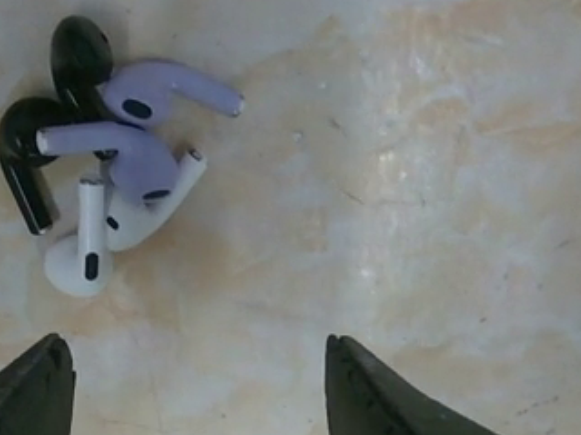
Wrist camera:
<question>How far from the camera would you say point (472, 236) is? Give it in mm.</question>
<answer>About 199 mm</answer>
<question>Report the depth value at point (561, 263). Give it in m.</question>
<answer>About 0.208 m</answer>
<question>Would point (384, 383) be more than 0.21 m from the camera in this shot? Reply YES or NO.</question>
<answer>NO</answer>
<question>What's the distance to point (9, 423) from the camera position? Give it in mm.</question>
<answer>About 94 mm</answer>
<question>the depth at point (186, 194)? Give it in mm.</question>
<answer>About 176 mm</answer>
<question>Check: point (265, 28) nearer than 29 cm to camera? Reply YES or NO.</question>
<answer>YES</answer>
